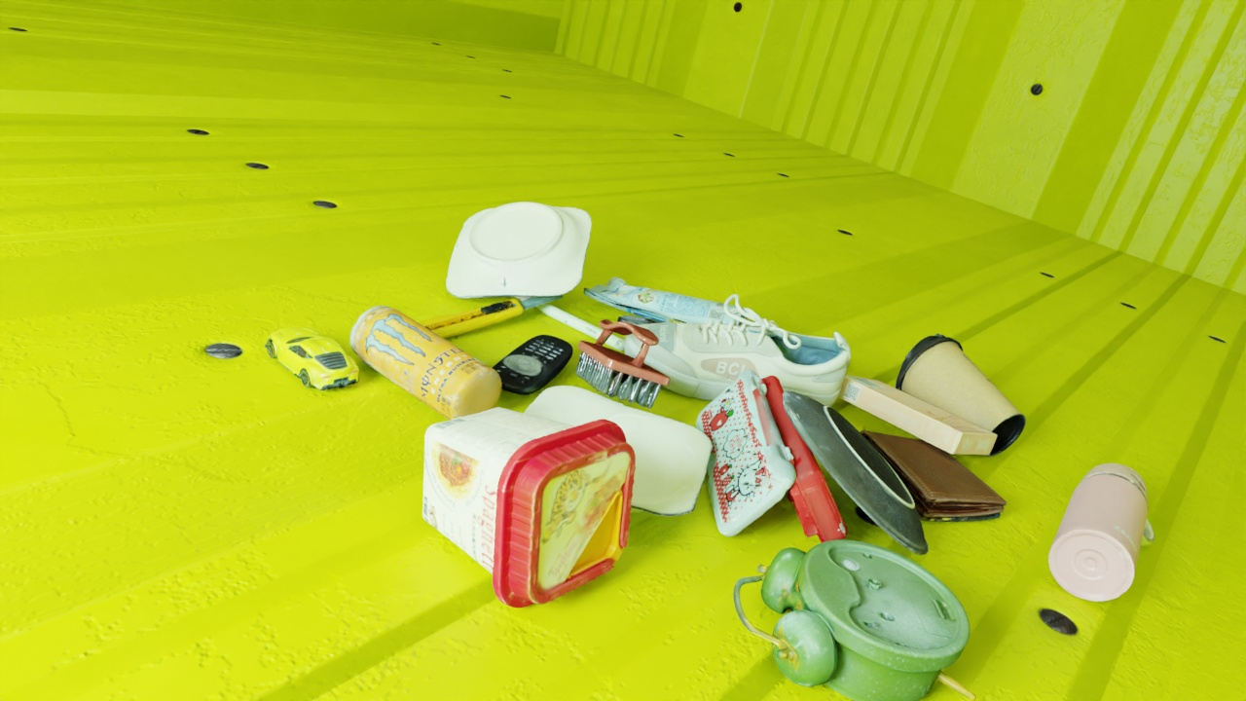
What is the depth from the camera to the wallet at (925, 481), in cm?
87.5
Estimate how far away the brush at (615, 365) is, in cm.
86.5
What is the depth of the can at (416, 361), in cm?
80.1
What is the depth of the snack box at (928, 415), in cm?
96.7
